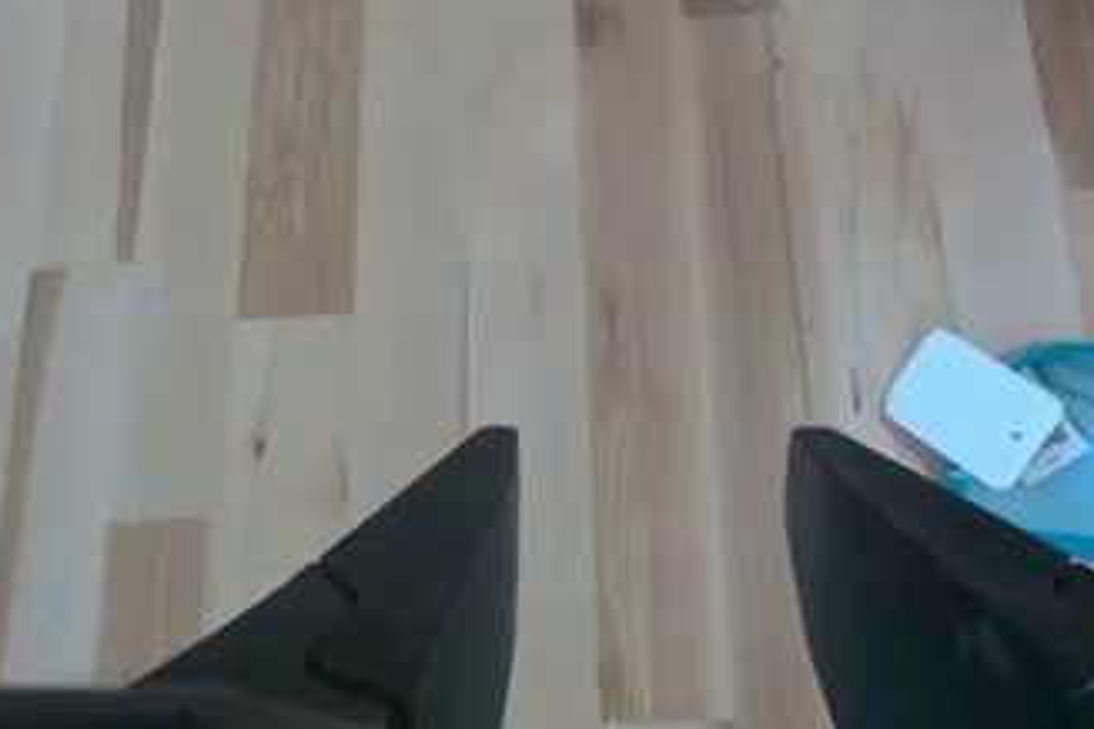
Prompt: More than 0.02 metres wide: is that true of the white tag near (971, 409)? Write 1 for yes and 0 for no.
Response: 1

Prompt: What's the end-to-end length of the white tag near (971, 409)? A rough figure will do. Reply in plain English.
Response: Somewhere around 0.05 metres.

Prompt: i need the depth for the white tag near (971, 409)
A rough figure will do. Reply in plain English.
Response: About 0.36 metres.

